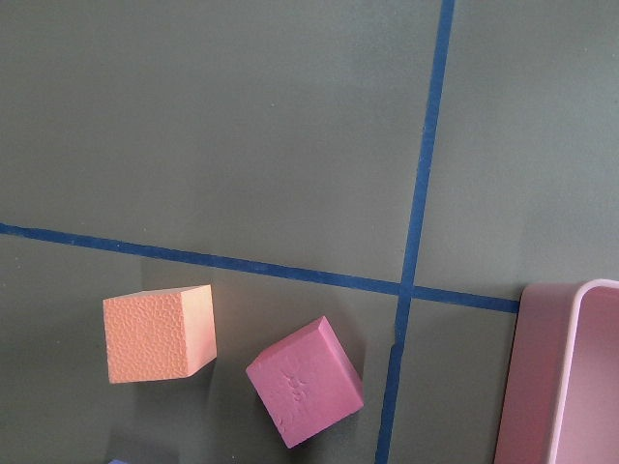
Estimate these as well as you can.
**What's farther from the viewpoint: pixel (189, 117) or the red cube at (305, 380)?**
Pixel (189, 117) sits farther back.

**Quick sanity check: the orange cube at (161, 333) more than 190 millimetres out from the camera?**
Yes

**Find the depth of pixel (67, 318).**
Somewhere near 388 millimetres.

